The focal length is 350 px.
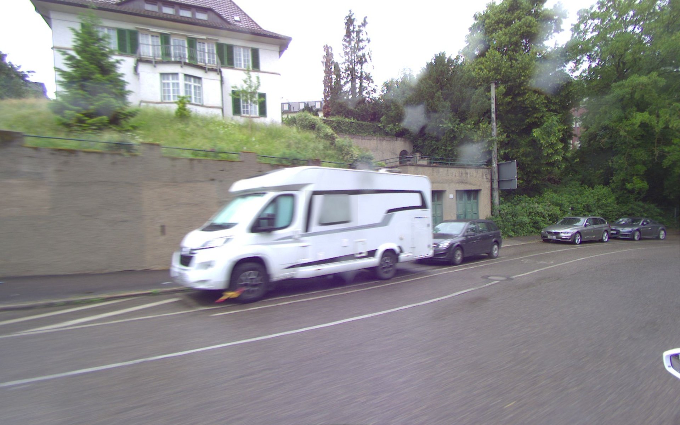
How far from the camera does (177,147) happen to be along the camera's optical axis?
41.0 feet

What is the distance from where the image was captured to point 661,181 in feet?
85.1

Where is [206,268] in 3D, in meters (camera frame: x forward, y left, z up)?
(6.29, 2.46, -0.92)

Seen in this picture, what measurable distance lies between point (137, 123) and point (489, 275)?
13.6 meters

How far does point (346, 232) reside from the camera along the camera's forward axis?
8058 millimetres

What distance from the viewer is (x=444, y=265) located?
11.1m

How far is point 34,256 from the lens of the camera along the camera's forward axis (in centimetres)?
850

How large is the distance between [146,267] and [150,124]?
26.4 ft

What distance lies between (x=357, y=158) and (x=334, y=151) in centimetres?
244

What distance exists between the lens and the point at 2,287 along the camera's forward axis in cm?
742

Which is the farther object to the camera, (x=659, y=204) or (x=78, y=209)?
(x=659, y=204)

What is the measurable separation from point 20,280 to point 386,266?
8639 millimetres

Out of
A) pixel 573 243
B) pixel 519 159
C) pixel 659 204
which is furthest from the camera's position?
pixel 659 204

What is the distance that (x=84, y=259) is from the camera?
894 cm

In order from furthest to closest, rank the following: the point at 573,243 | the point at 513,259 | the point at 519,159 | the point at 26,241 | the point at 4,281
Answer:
1. the point at 519,159
2. the point at 573,243
3. the point at 513,259
4. the point at 26,241
5. the point at 4,281

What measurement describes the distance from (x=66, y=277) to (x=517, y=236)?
20912 millimetres

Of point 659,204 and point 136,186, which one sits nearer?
point 136,186

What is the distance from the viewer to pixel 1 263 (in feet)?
26.9

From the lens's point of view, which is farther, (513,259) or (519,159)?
(519,159)

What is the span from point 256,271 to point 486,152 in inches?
815

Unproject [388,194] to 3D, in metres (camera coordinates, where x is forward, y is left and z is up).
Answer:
(8.99, -1.18, 0.51)

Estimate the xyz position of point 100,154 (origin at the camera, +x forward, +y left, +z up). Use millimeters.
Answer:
(9251, 6435, 1553)

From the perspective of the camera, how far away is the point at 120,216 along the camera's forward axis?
946 centimetres
